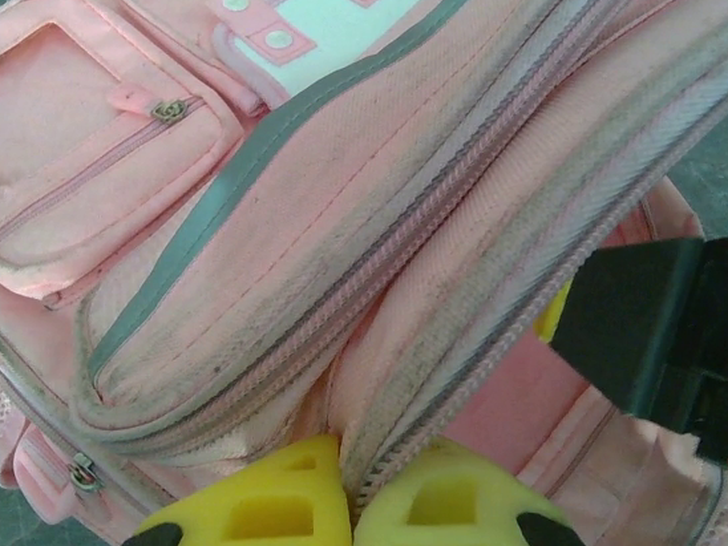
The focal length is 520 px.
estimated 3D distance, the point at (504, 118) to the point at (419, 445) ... 2.0 inches
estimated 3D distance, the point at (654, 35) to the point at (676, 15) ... 0.2 inches
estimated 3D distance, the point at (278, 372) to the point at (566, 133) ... 2.3 inches
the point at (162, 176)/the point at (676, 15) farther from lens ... The point at (162, 176)
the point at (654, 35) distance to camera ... 3.2 inches
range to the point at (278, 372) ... 3.5 inches
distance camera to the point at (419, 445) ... 2.9 inches
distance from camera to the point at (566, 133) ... 3.1 inches
